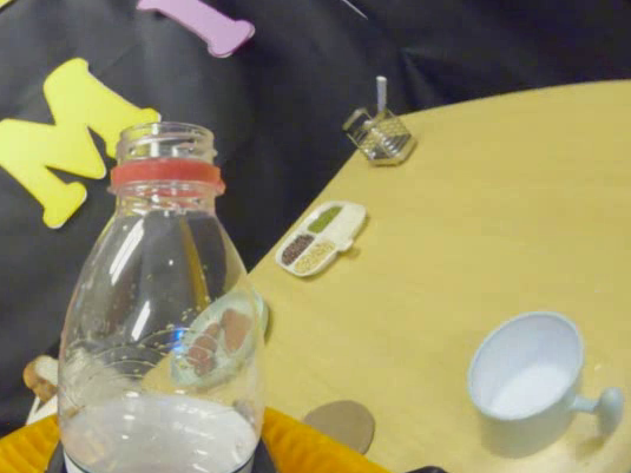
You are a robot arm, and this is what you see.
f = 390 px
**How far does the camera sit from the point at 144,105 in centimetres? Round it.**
75

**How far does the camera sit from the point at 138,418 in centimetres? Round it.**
7

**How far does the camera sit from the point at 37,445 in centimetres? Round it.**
8

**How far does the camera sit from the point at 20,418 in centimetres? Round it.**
57

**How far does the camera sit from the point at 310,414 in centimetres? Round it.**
39

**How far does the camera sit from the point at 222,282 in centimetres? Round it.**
9

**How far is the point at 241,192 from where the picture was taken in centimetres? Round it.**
84

